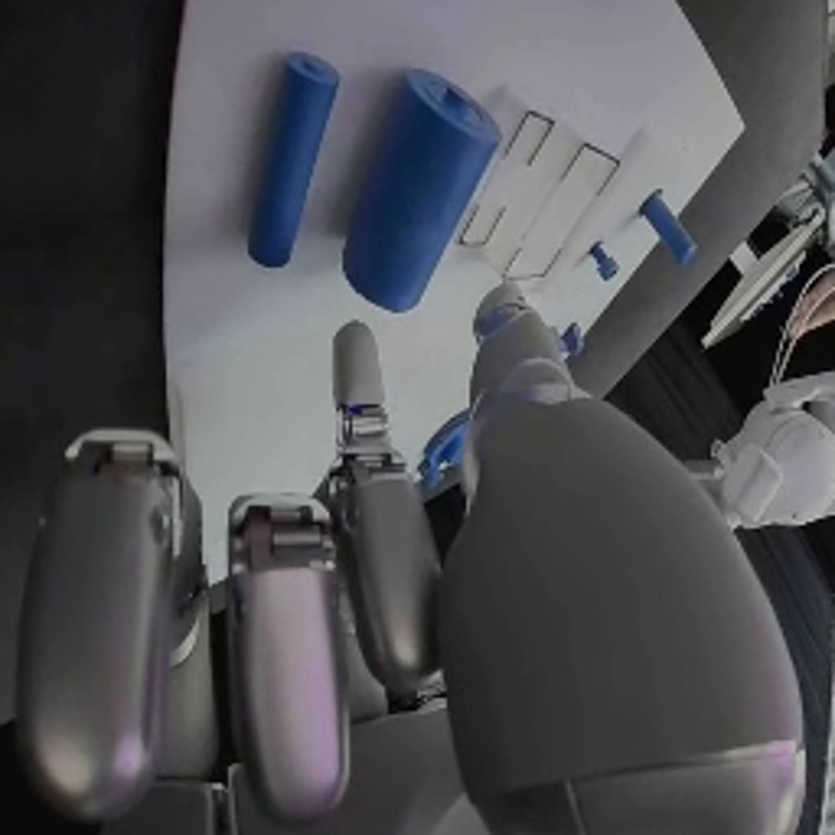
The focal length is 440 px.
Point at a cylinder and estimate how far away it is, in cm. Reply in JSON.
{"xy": [432, 151], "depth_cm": 11.2}
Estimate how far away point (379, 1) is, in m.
0.09
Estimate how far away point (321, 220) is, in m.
0.14
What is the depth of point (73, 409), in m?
0.12
